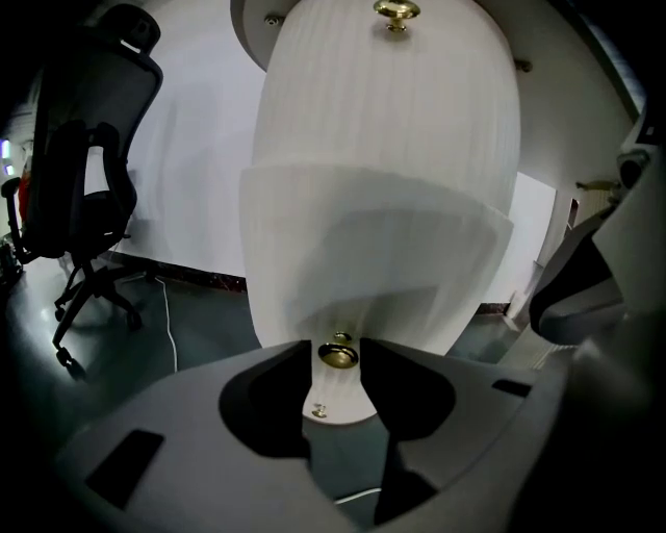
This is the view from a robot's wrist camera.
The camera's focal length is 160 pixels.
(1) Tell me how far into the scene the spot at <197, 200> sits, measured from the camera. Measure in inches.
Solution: about 18.9 inches
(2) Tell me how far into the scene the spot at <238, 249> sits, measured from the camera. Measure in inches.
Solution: about 22.2 inches
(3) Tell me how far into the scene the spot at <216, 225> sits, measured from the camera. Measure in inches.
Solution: about 20.6 inches
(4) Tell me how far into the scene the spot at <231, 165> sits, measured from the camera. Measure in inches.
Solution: about 17.3 inches
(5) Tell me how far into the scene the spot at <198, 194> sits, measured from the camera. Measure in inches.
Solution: about 18.5 inches
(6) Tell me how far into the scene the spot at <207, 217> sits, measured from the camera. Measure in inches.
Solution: about 20.0 inches
